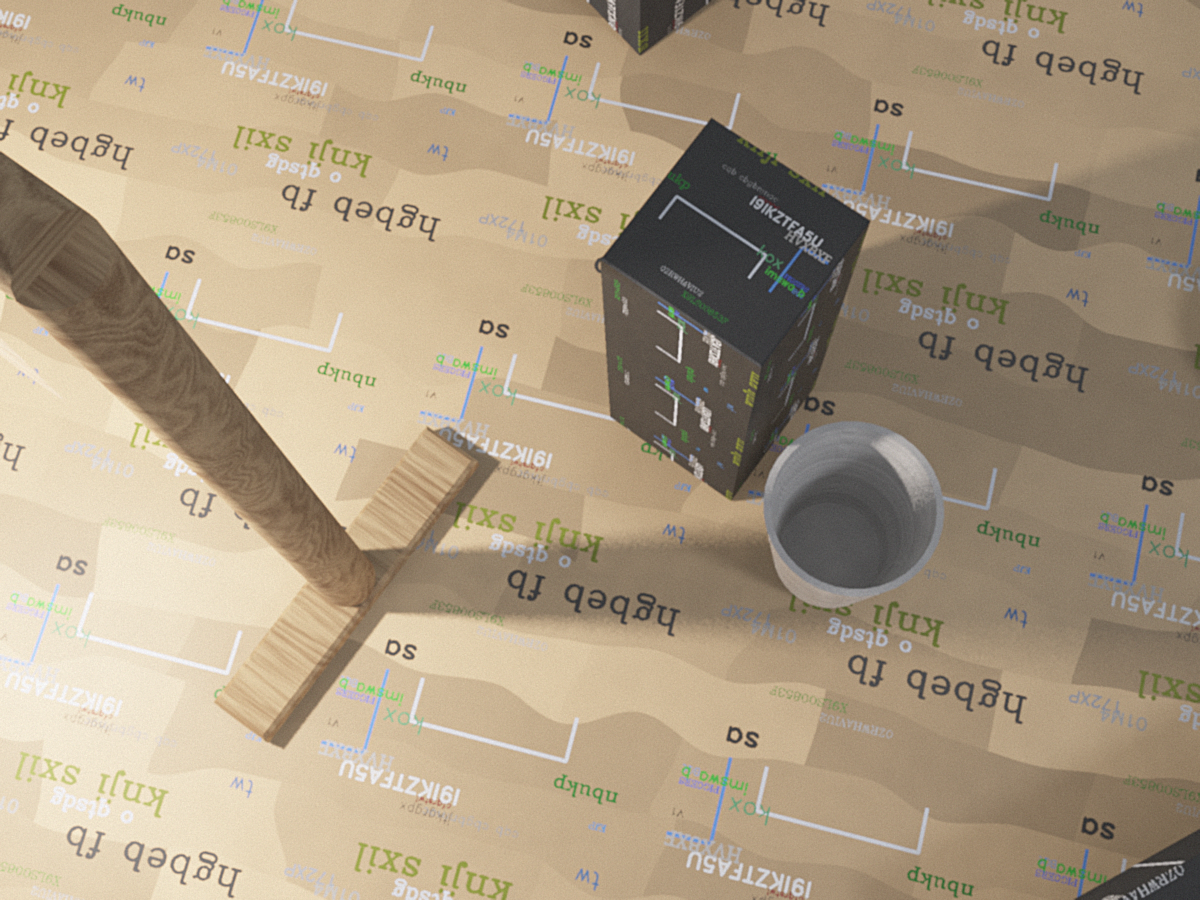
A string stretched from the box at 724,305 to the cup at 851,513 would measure 20.9 cm.
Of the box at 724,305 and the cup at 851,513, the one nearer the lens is the box.
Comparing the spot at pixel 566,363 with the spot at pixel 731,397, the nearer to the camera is the spot at pixel 731,397.
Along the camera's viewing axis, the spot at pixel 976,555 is 75.4 cm out.
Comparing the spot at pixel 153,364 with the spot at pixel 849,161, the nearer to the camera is the spot at pixel 153,364.
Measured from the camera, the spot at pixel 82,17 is 84.1 cm away.
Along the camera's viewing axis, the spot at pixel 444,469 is 75.9 cm out.
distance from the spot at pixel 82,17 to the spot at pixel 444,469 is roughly 31.5 cm
